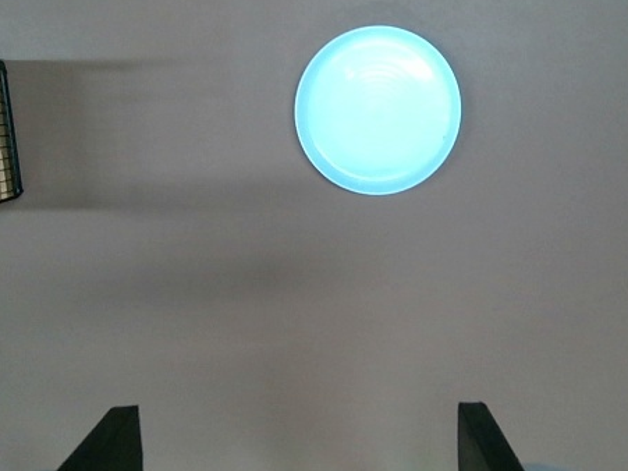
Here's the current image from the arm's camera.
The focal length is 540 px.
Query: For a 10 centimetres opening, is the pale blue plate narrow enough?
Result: no
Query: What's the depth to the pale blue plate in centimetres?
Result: 61.4
